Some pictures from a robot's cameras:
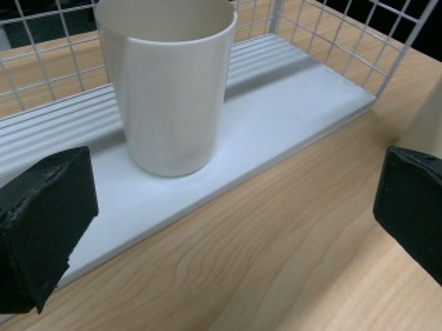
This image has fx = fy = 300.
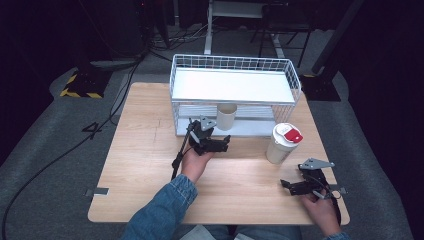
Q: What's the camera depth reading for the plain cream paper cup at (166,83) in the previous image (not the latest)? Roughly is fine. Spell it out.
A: fifteen centimetres
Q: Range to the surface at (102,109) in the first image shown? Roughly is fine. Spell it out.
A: twenty-six centimetres
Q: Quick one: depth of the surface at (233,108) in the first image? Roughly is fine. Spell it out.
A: twenty-seven centimetres
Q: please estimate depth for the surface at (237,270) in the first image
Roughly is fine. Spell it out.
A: nineteen centimetres
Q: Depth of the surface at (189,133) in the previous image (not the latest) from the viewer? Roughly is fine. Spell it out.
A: eighteen centimetres
